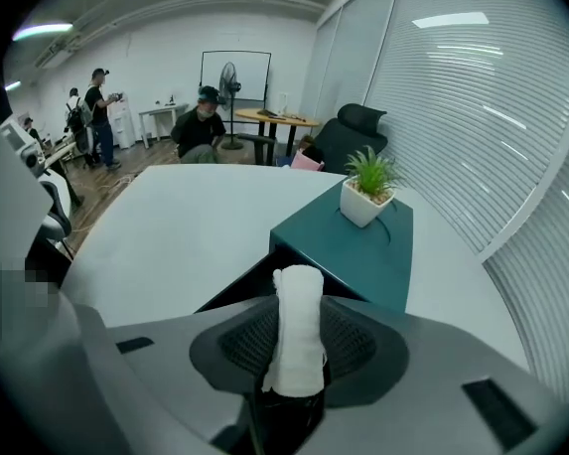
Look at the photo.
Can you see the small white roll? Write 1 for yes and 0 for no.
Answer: 1
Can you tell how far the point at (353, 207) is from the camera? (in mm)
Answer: 169
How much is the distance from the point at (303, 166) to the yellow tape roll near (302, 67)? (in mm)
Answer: no yellow tape roll in this image
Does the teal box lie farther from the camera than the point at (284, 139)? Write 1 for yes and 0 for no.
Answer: 0
